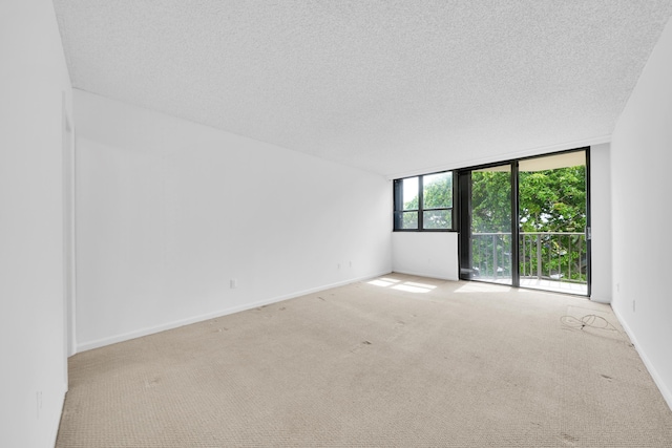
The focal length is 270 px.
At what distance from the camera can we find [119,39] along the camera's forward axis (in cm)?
179

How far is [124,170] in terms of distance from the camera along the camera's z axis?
2.61m

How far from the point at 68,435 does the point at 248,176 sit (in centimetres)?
282

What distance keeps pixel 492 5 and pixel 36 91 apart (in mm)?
2292

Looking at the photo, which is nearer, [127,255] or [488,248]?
[127,255]

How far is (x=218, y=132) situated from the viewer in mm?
3328

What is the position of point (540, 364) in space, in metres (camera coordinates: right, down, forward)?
(1.60, 1.10, 2.09)

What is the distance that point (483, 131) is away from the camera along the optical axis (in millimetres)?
3391

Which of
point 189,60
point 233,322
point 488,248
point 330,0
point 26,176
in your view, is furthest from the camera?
point 488,248

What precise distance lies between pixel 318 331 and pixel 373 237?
3.22 m

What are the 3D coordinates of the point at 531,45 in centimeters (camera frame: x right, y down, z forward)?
(132, -120, 180)

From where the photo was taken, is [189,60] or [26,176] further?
[189,60]

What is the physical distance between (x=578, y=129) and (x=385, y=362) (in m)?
3.69

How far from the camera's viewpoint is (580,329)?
2.78 meters

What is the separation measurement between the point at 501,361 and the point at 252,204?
10.4 feet

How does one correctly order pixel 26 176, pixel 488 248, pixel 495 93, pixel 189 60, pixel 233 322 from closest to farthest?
pixel 26 176 → pixel 189 60 → pixel 495 93 → pixel 233 322 → pixel 488 248

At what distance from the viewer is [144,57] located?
6.46ft

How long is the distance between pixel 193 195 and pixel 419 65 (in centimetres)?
265

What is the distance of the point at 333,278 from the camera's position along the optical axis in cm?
484

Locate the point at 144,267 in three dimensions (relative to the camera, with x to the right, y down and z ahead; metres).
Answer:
(-1.93, 0.43, 2.71)

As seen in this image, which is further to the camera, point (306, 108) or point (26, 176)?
point (306, 108)

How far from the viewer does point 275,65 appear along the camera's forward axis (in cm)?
207

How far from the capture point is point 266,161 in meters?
3.82
